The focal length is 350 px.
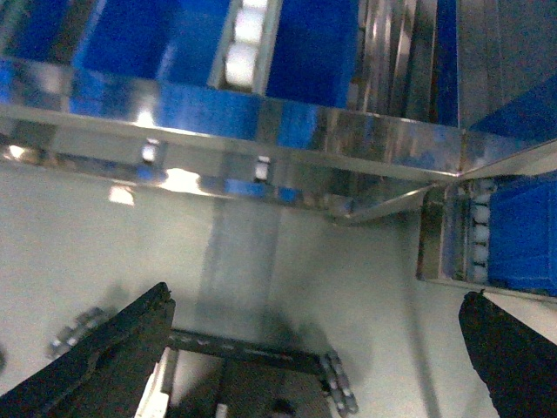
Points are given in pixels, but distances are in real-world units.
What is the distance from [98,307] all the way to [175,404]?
0.31 metres

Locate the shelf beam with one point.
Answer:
[262,122]

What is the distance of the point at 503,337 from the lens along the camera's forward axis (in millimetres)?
80

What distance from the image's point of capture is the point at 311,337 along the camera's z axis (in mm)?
818

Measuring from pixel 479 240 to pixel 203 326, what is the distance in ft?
2.65

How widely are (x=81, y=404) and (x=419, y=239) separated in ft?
3.71

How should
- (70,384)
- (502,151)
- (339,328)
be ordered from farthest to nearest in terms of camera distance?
1. (339,328)
2. (502,151)
3. (70,384)

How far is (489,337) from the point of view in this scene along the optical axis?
0.278 feet

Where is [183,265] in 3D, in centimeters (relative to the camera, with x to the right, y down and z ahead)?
(-24.1, 11.7, 82.9)

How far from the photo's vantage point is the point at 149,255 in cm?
83.7

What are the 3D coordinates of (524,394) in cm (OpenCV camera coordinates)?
(5.1, 3.8, 7.5)

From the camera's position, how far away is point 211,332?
0.80 meters

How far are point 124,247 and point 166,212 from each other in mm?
132

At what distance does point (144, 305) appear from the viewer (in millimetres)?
86

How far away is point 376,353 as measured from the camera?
2.694 feet

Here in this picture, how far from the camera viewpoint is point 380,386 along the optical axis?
823mm

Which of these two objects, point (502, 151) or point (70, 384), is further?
point (502, 151)

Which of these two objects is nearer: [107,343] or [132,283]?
[107,343]
